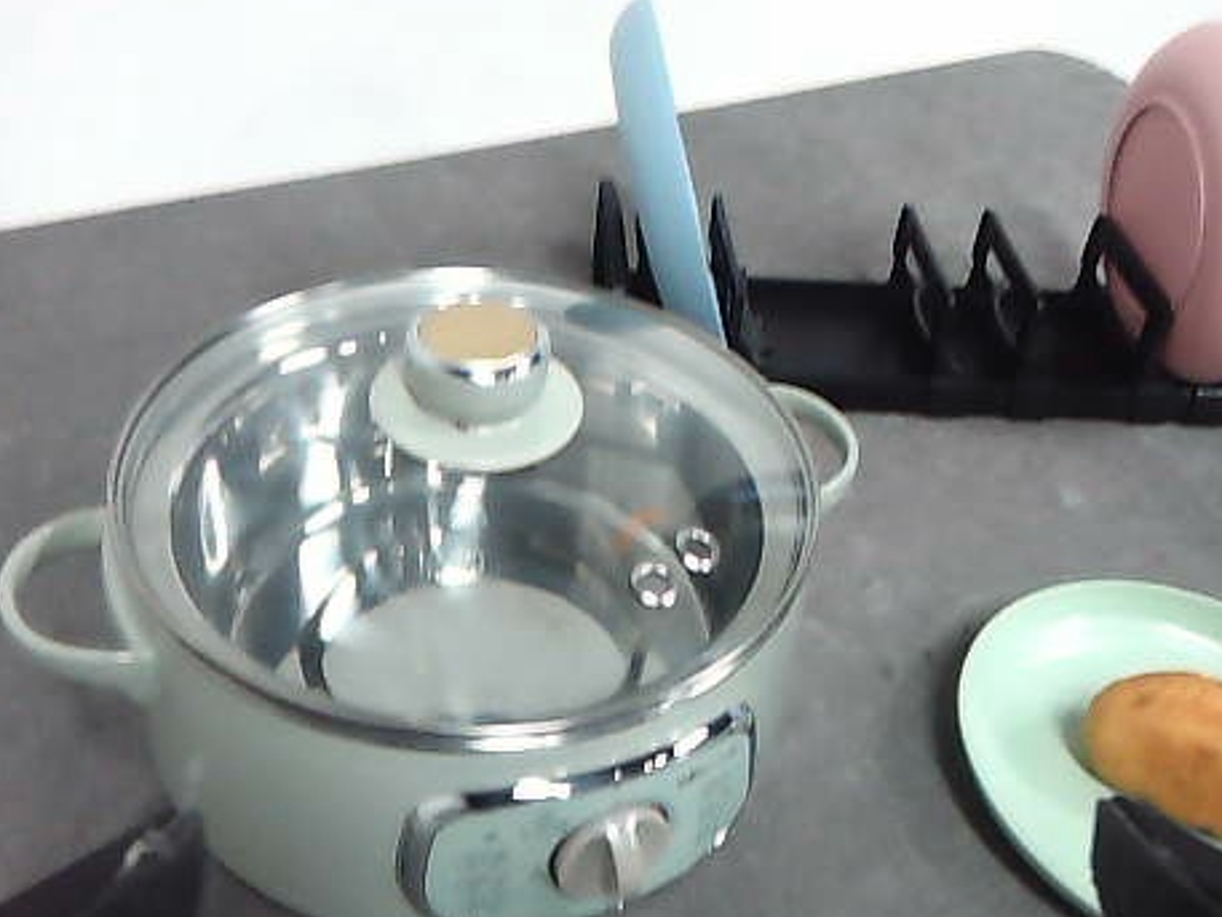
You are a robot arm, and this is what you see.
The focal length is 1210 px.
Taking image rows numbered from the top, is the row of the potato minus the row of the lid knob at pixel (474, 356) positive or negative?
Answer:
positive
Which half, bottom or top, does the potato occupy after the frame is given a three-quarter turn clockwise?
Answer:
top
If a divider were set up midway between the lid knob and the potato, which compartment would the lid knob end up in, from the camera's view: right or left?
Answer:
left
